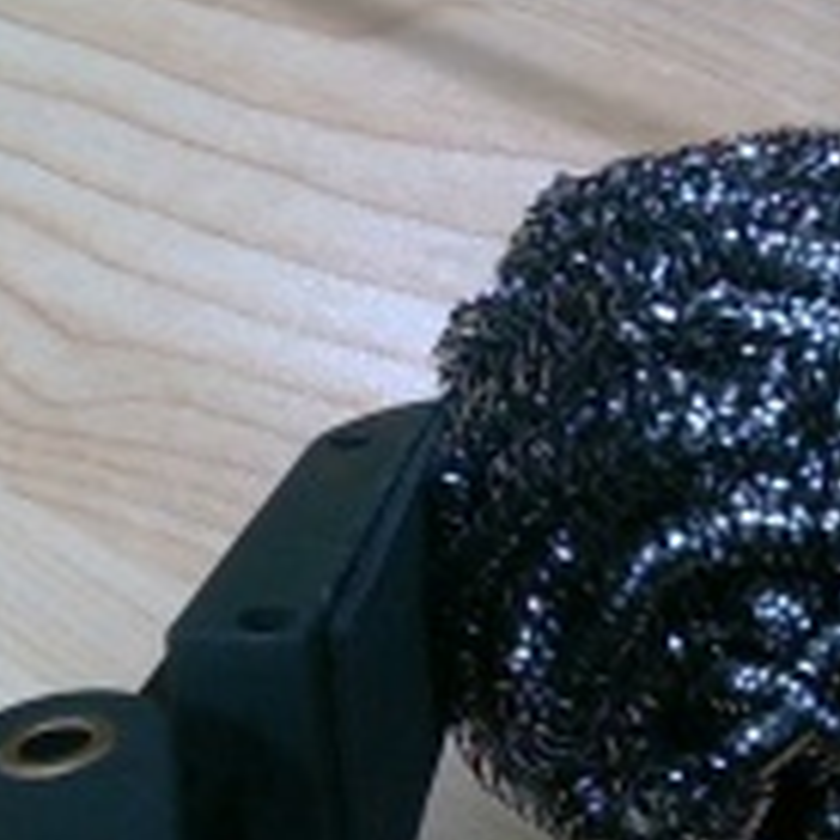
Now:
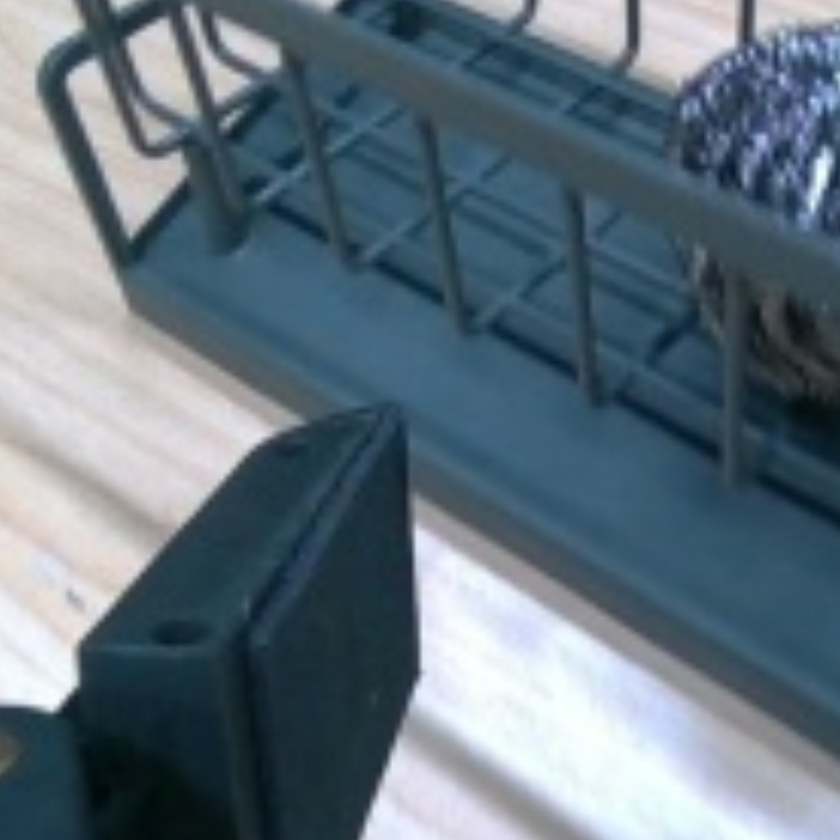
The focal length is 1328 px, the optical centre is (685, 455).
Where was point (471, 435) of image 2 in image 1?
out of view
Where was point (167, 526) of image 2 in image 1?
out of view
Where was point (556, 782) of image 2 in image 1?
out of view
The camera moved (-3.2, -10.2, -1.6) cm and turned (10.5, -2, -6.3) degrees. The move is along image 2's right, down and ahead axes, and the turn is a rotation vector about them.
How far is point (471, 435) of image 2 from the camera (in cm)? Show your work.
Same point in image 1: out of view, so can't triangulate
Depth by eye ≈ 24.6 cm
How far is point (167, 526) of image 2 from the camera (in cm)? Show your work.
Same point in image 1: out of view, so can't triangulate
Depth by eye ≈ 25.2 cm
